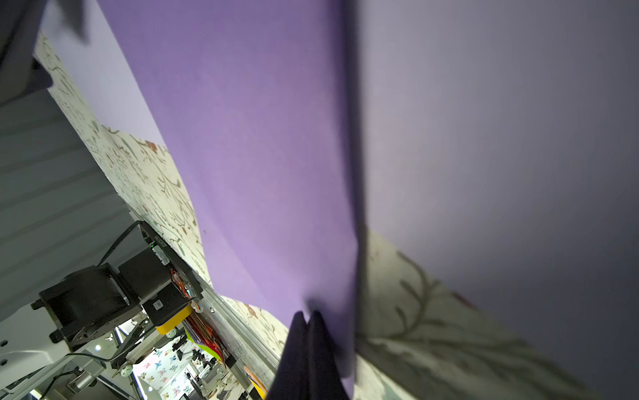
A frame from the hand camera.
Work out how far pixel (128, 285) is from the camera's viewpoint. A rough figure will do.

33 cm

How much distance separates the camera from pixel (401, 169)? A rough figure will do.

4 cm

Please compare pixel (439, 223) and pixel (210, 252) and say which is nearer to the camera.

Pixel (439, 223)

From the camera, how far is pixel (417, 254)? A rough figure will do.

5 cm

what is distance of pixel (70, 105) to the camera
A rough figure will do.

29 cm

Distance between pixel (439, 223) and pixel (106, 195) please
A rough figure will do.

73 cm

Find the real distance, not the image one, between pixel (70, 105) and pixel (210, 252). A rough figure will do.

32 cm

